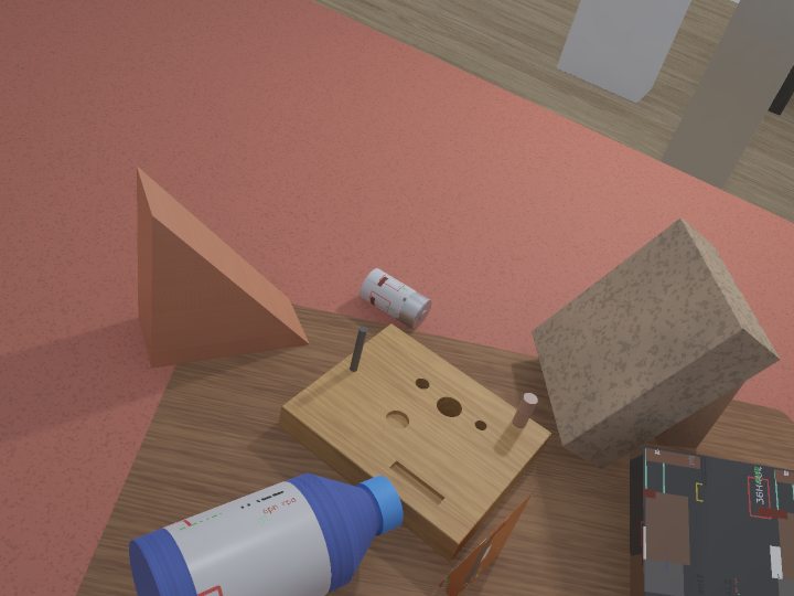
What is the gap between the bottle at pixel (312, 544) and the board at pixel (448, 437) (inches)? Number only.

0.4

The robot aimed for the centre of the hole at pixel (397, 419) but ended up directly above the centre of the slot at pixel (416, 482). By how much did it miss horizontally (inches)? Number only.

1.9

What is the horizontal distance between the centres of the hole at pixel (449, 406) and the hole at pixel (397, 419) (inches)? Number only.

1.5

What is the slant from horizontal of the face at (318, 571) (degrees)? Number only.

61

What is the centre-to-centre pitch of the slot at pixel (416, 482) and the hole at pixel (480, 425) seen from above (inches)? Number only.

2.7

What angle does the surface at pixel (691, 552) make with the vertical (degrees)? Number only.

64

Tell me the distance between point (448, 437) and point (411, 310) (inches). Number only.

4.6

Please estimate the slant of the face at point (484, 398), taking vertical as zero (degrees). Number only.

90

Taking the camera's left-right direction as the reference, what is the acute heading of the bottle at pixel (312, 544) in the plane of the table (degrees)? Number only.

33

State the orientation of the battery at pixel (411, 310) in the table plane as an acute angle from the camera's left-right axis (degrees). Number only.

34

